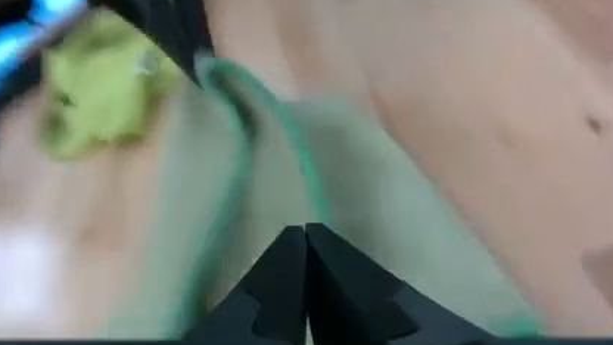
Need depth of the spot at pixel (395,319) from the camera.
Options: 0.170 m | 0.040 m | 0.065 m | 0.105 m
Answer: 0.065 m
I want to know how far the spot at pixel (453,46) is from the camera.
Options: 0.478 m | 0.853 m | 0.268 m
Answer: 0.268 m
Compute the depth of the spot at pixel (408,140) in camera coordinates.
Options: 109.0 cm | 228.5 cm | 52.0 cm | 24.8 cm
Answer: 24.8 cm
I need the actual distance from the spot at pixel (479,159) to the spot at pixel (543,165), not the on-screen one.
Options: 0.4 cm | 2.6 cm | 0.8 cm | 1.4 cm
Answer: 2.6 cm
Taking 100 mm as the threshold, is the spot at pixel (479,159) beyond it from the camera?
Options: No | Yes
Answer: Yes
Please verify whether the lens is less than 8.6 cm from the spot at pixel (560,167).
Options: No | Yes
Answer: No
